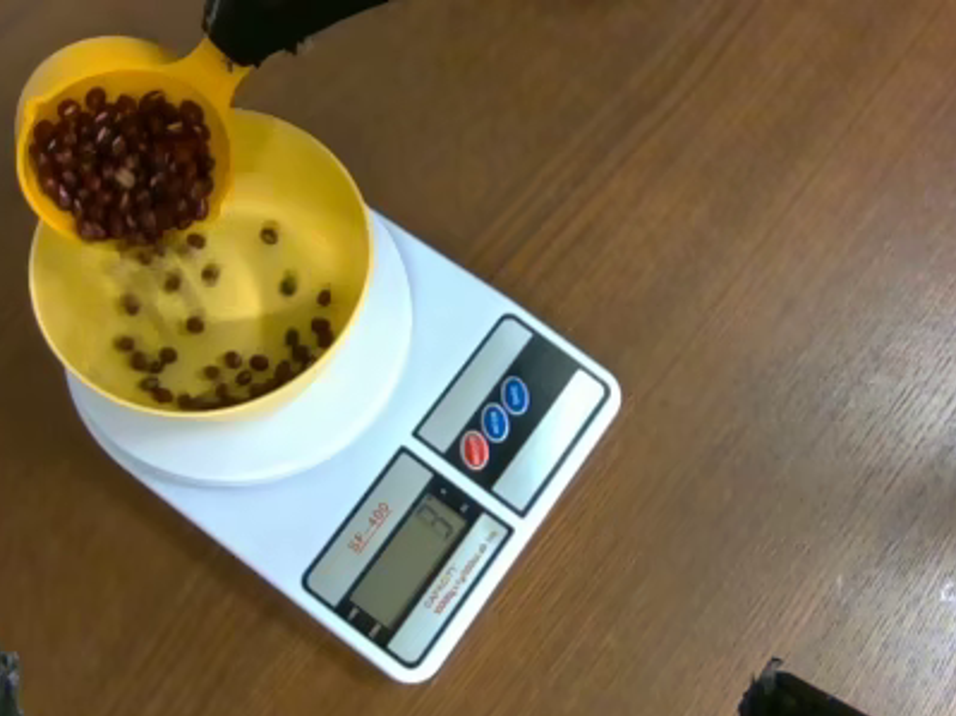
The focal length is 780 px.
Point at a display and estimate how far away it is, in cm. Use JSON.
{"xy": [427, 535], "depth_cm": 30.8}
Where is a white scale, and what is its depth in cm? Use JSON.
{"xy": [374, 492], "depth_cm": 30.9}
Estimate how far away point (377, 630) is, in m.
0.298
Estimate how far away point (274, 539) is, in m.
0.304
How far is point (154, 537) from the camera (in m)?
0.327
